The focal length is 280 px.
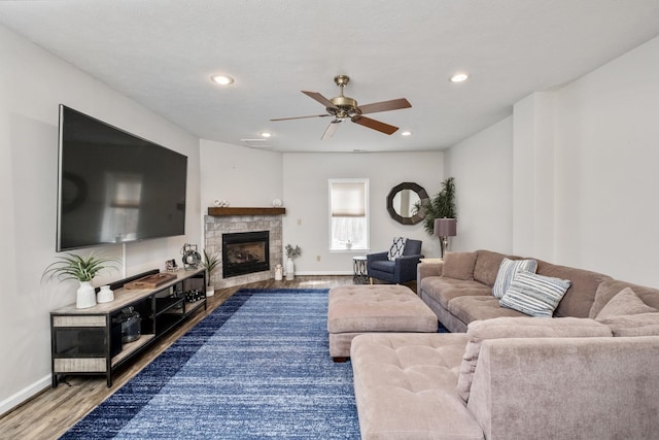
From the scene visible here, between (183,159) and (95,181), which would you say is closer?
(95,181)

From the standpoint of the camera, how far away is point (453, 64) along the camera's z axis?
2.38 m

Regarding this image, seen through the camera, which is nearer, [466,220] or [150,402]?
[150,402]

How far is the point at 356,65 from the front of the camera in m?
2.39

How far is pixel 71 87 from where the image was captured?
2.41 metres

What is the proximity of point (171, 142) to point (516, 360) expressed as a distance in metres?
4.37

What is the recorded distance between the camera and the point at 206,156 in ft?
15.8

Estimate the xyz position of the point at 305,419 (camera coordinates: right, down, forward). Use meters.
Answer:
(-0.15, 1.24, 1.76)

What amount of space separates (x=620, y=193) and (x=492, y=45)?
1.63 meters

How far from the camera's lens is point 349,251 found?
5953 mm

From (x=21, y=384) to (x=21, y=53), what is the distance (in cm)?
234

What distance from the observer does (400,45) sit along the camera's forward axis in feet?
6.93

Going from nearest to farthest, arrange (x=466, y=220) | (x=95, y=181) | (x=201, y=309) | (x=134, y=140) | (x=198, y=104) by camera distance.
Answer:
(x=95, y=181)
(x=134, y=140)
(x=198, y=104)
(x=201, y=309)
(x=466, y=220)

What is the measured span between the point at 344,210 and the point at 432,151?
87.4 inches

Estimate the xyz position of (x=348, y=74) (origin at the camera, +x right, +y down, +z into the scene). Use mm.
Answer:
(171, -1306, 2551)

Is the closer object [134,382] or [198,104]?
[134,382]

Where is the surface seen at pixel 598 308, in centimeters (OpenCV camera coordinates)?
(178, 59, 188)

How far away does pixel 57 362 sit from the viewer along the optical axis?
2.15 m

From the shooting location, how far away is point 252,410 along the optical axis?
6.06 ft

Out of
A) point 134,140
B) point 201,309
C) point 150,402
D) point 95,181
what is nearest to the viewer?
point 150,402

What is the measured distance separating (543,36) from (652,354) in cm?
206

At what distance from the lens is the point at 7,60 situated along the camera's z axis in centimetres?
194

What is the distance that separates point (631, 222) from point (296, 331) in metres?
3.14
